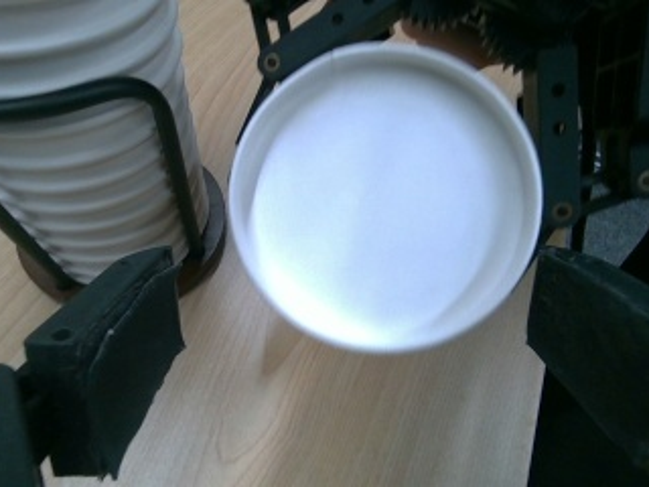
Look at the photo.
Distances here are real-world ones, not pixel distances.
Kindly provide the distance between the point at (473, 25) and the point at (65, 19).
11.1 cm
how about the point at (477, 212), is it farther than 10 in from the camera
No
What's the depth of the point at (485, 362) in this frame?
22.9 cm
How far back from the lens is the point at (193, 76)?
31.6 cm
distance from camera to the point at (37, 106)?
11.5 cm
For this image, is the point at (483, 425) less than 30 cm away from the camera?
Yes
